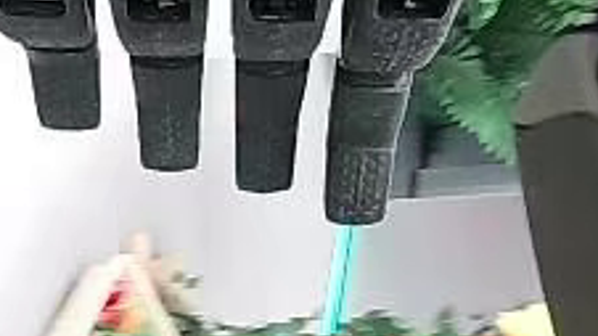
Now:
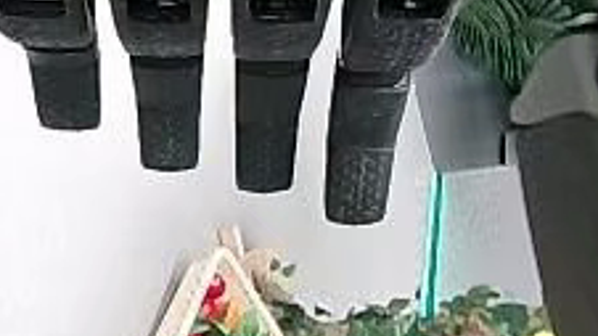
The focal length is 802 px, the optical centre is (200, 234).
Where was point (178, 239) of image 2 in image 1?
[82, 246]
